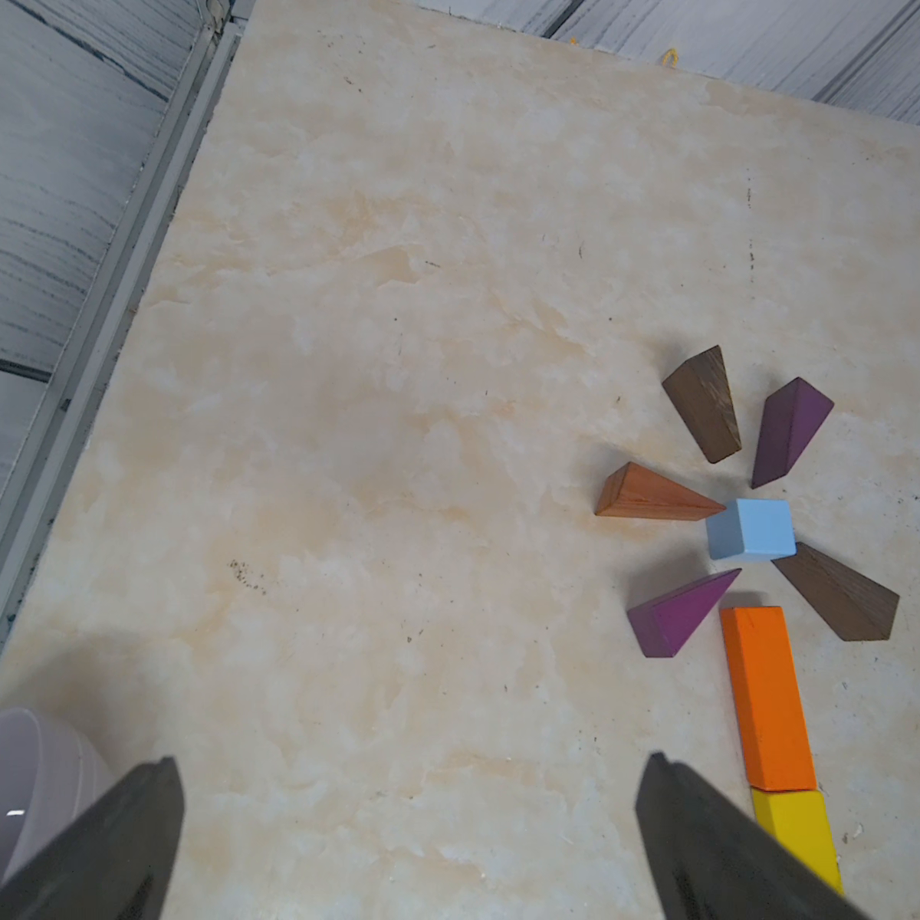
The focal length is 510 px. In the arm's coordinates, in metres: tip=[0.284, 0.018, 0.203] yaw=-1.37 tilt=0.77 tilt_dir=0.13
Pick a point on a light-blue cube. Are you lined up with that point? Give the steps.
Light-blue cube: pixel (748, 531)
Going straight down, the gripper lands at: (372, 699)
Error right in the image: about 0.205 m
Error up in the image: about 0.082 m
Image right, in the arm's axes = (cos(yaw), sin(yaw)) = (cos(-1.37), sin(-1.37)) = (0.199, -0.980)
Image up, in the arm's axes = (-sin(yaw), cos(yaw)) = (0.980, 0.199)
Move = error right * image right + error up * image up = 0.205 * (0.199, -0.980) + 0.082 * (0.980, 0.199) = (0.121, -0.185) m
Goal = tip + move = (0.284, 0.018) + (0.121, -0.185) = (0.405, -0.167) m
Distance to move = sqrt(0.121^2 + (-0.185)^2) = 0.221 m
Lined up (within 0.02 m)? 0.221 >= 0.02, so no
